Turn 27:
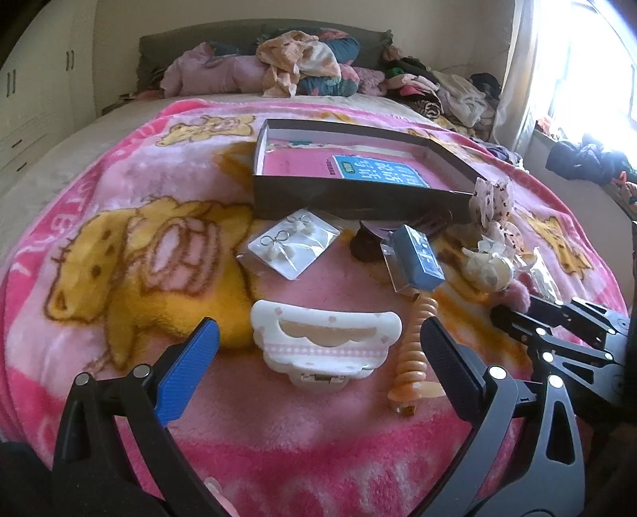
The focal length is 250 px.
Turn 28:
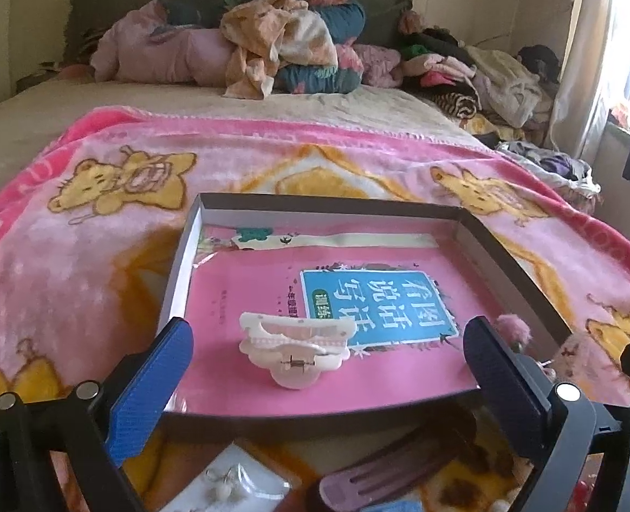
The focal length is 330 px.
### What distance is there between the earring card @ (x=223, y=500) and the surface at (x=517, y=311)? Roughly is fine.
~11 inches

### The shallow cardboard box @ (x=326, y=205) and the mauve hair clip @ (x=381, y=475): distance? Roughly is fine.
That's roughly 10 inches.

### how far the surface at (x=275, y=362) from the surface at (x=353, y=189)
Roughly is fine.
Straight line: 12 inches.

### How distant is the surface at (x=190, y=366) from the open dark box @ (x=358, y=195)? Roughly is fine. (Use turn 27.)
Roughly 7 inches.

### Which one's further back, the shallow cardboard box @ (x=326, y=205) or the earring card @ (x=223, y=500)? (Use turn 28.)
I'd go with the shallow cardboard box.

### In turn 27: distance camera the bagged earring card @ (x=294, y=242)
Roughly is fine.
Its depth is about 7 inches.

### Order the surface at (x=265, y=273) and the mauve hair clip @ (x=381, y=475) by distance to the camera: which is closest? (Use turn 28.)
The nearer one is the mauve hair clip @ (x=381, y=475).

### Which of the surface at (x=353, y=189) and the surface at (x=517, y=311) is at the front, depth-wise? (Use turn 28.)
It looks like the surface at (x=517, y=311) is nearer.

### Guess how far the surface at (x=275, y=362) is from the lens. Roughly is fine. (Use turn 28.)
Close to 8 inches.

